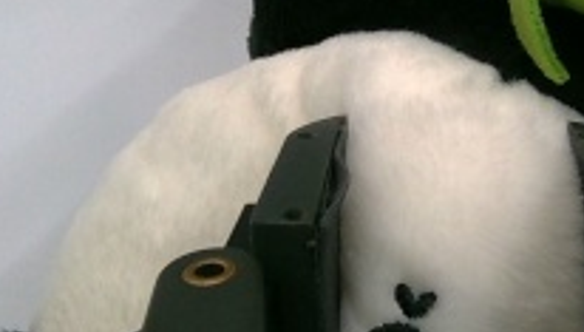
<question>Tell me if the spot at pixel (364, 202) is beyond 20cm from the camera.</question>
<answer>Nope.</answer>
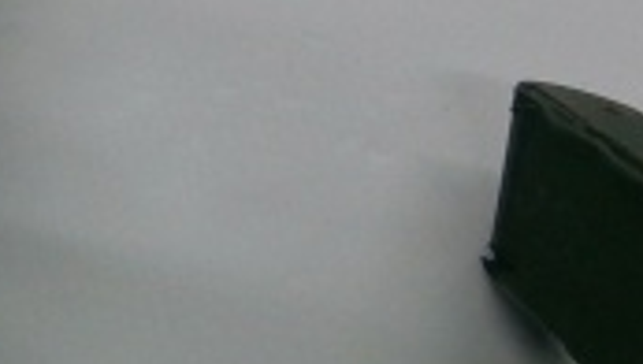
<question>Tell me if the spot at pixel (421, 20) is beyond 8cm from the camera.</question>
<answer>Yep.</answer>
